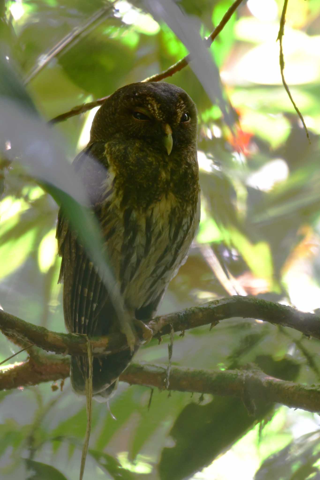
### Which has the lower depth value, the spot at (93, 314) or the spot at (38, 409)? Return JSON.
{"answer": "spot at (38, 409)"}

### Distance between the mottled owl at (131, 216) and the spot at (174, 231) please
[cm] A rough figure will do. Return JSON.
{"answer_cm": 5}

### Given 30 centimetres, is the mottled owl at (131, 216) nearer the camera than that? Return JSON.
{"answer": false}

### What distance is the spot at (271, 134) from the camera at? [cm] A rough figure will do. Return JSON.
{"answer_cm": 58}

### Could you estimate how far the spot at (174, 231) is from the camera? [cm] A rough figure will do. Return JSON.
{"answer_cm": 66}

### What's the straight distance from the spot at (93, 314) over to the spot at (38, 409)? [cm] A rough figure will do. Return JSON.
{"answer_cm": 12}

